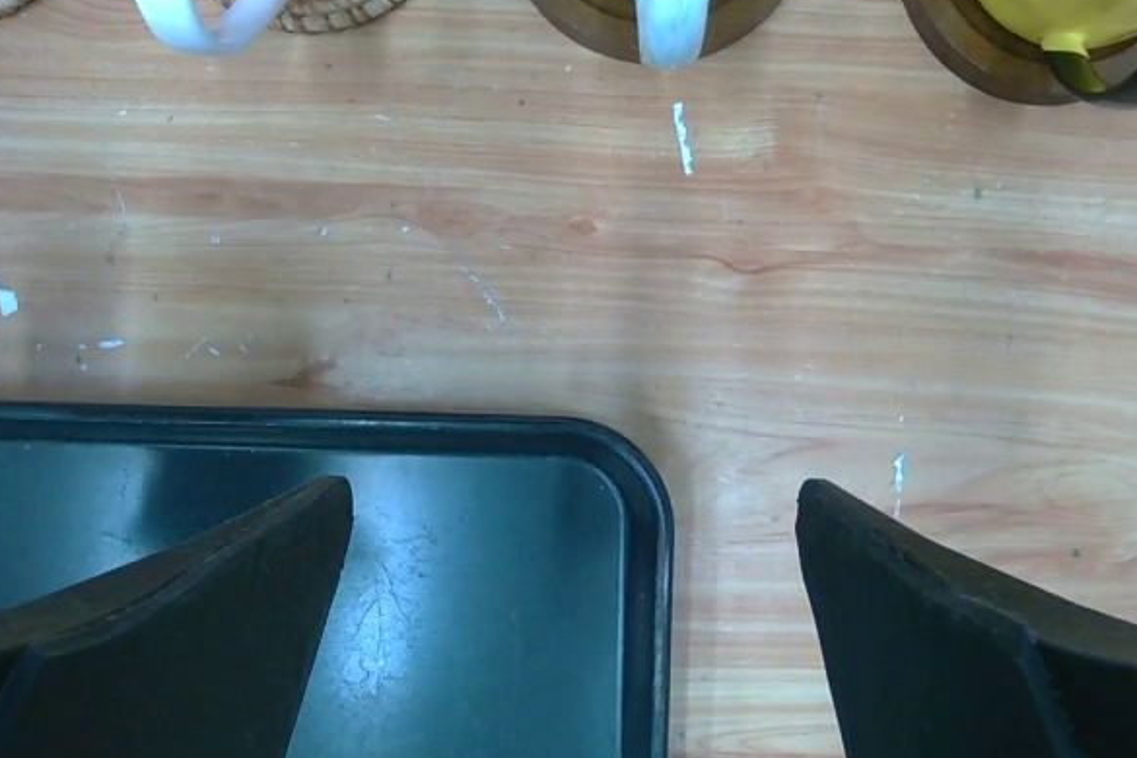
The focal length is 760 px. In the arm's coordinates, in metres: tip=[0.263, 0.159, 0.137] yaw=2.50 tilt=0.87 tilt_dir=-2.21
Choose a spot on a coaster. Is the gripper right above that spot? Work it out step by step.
Coaster: at (551, 10)
Going straight down, the gripper lands at: (586, 459)
Gap right in the picture ≈ -0.013 m
Gap up in the picture ≈ 0.155 m
Picture right, in the arm's axes = (cos(yaw), sin(yaw)) = (cos(2.50), sin(2.50)) = (-0.801, 0.598)
Picture up, in the arm's axes = (-sin(yaw), cos(yaw)) = (-0.598, -0.801)
Move = gap right · picture right + gap up · picture up = -0.013 · (-0.801, 0.598) + 0.155 · (-0.598, -0.801) = (-0.082, -0.132) m
Goal = tip + move = (0.263, 0.159) + (-0.082, -0.132) = (0.181, 0.027) m
Length of the move = √((-0.082)² + (-0.132)²) = 0.155 m
Lined up (within 0.02 m)? 0.155 ≥ 0.02, so no
